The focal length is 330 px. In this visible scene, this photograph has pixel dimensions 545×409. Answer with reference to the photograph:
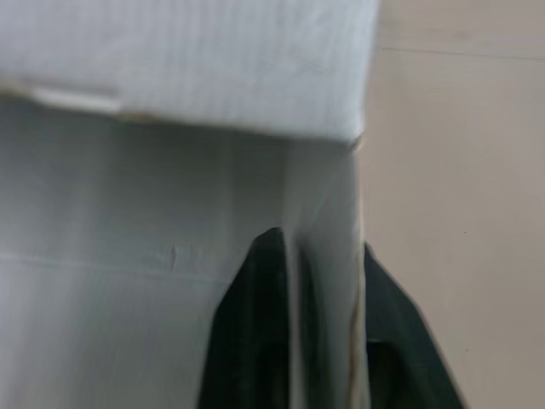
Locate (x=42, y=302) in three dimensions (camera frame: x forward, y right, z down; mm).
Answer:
(106, -74, 31)

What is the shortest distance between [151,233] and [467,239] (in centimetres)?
13.1

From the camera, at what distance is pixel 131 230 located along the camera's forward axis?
117mm

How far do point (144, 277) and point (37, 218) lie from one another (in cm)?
4.3

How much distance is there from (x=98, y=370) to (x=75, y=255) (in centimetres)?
3.8

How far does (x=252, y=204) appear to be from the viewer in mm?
120

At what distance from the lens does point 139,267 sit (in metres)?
0.114

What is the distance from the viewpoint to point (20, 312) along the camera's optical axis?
0.105 meters

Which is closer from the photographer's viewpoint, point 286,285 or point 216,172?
point 286,285

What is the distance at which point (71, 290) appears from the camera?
0.356ft

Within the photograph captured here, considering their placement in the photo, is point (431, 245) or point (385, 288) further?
point (431, 245)

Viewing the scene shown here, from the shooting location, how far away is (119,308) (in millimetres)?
111

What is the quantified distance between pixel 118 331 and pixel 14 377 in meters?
0.029

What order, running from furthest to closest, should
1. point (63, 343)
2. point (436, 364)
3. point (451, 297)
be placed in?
point (451, 297)
point (63, 343)
point (436, 364)

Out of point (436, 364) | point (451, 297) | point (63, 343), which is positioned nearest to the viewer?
point (436, 364)

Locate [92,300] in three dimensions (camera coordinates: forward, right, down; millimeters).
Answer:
(109, -59, 31)

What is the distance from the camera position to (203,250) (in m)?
0.114

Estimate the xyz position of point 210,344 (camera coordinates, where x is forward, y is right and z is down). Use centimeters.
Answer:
(6.2, -1.2, 2.6)

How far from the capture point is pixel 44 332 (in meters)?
0.103

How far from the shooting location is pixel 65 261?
11.2cm

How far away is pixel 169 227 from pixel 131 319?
33mm

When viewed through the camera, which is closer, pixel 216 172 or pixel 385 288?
pixel 385 288
